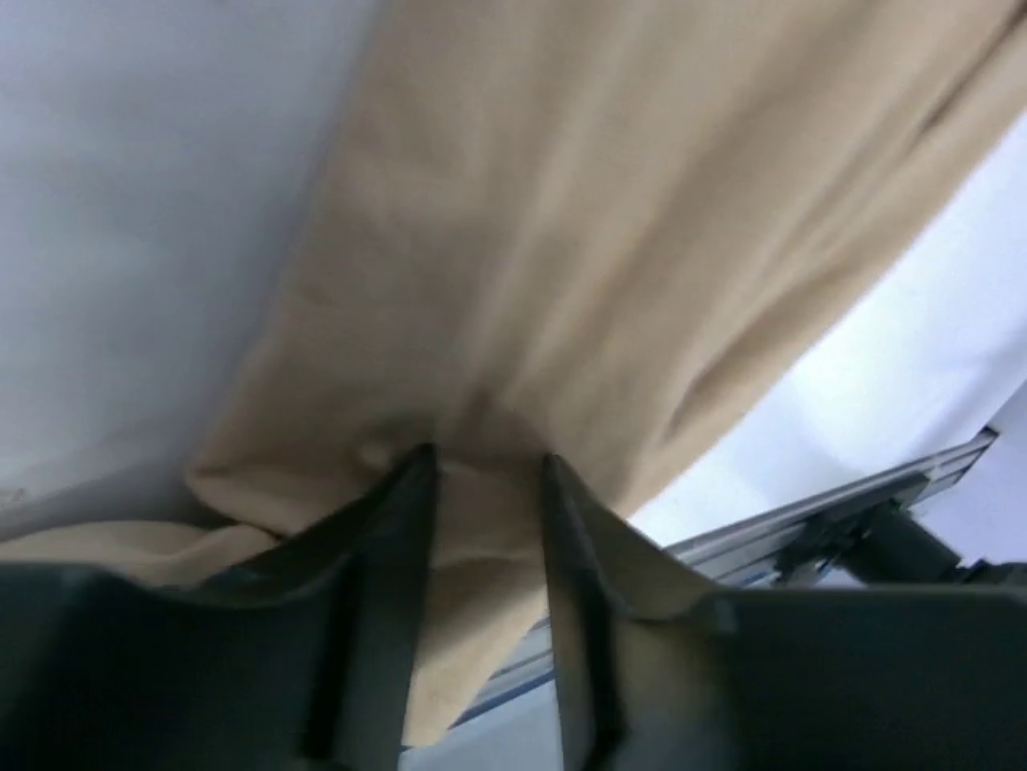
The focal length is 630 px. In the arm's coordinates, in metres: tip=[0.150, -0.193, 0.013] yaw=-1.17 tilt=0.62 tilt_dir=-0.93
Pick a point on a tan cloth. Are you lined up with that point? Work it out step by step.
Tan cloth: at (594, 216)
Spot straight below the gripper: (470, 445)
Error right in the image ≈ 0.032 m
Error up in the image ≈ 0.052 m
Image right, in the arm's axes = (cos(yaw), sin(yaw)) = (cos(-1.17), sin(-1.17)) = (0.390, -0.921)
Image up, in the arm's axes = (-sin(yaw), cos(yaw)) = (0.921, 0.390)
Move = error right · image right + error up · image up = 0.032 · (0.390, -0.921) + 0.052 · (0.921, 0.390) = (0.060, -0.009) m
Goal = tip + move = (0.150, -0.193) + (0.060, -0.009) = (0.210, -0.202) m
Length of the move = √(0.060² + (-0.009)²) = 0.061 m
Lined up (within 0.02 m)? 0.061 ≥ 0.02, so no
